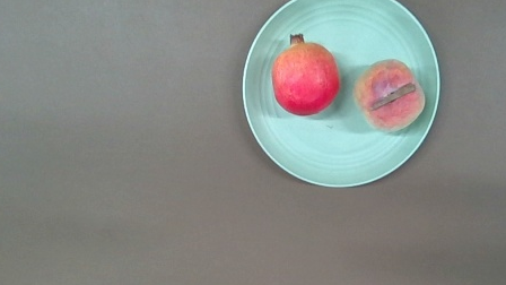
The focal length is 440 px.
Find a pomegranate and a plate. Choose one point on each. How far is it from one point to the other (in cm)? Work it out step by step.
Pomegranate: at (306, 77), depth ~ 45.9 cm
Plate: at (331, 148), depth ~ 53.9 cm
Difference in the image plane ~ 7.3 cm
Depth difference = 53.9 - 45.9 = 8.0 cm
Distance = sqrt(difference in the image plane**2 + depth difference**2) = sqrt(7.3**2 + 8.0**2) = 10.8 cm
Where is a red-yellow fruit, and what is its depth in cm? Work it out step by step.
Pixel: (389, 94)
Edges: (371, 65), (407, 125)
Apparent size = sqrt((407 - 371)**2 + (125 - 65)**2) = 70 px
Physical size ~ 7.6 cm
Distance = focal length * physical size / apparent size = 440 * 7.6 / 70 = 47.8 cm
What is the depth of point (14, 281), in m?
0.618
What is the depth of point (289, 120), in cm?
53.2
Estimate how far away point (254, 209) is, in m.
0.570
